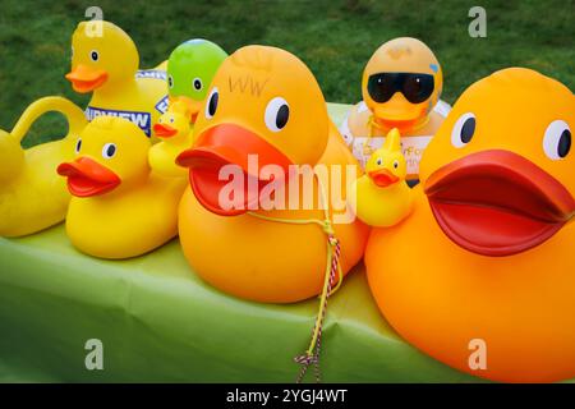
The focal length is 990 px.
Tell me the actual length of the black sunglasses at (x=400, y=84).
approximately 0.08 meters
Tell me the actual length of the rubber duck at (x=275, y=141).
approximately 0.29 meters
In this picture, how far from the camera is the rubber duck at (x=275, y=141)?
approximately 1.10 meters
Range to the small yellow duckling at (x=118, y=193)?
approximately 1.28 meters
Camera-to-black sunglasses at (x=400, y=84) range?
approximately 1.24 meters
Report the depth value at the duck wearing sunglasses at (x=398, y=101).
approximately 1.25 meters
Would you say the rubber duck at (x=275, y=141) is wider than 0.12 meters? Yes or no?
yes
